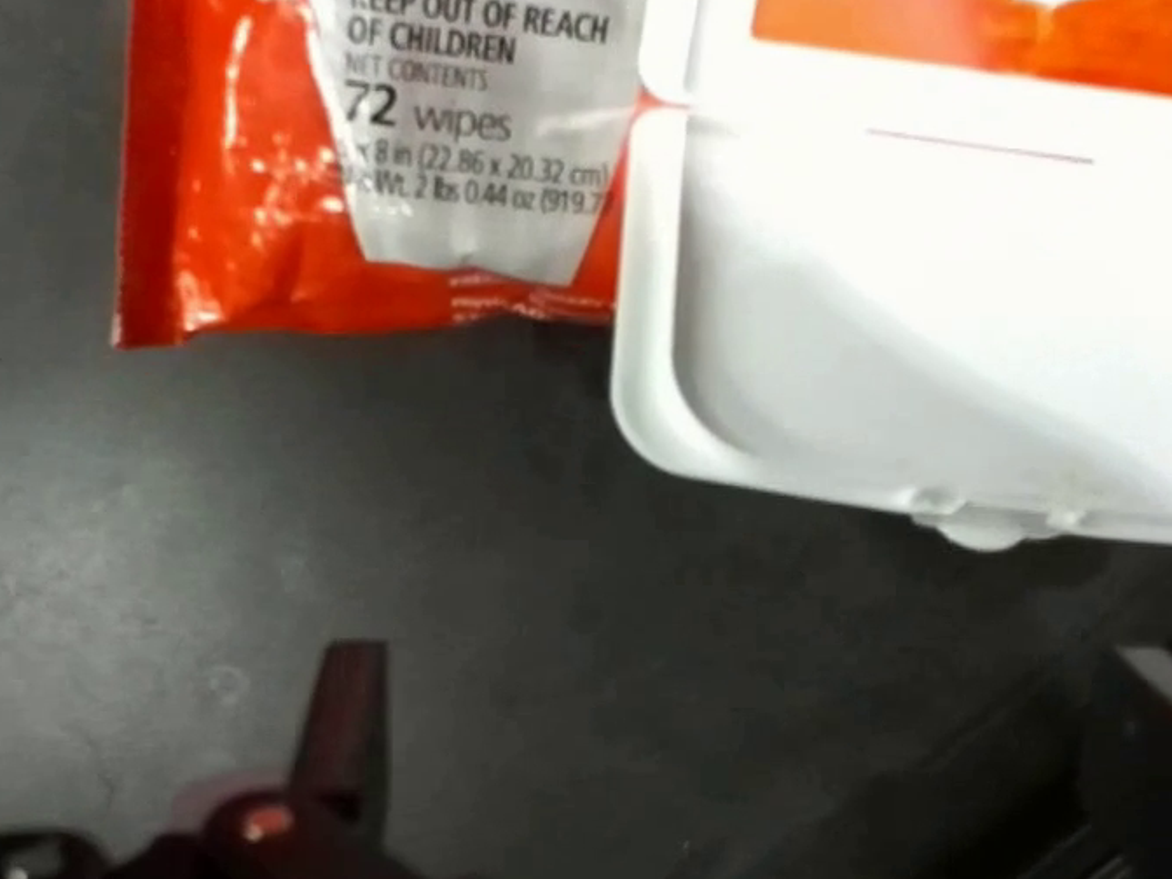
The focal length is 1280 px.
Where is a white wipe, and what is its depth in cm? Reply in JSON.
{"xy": [477, 18], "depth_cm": 19.4}
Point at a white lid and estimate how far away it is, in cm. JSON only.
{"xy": [966, 338], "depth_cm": 19.1}
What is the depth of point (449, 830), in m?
0.279
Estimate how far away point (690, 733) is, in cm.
27.3
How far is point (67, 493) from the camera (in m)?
0.259
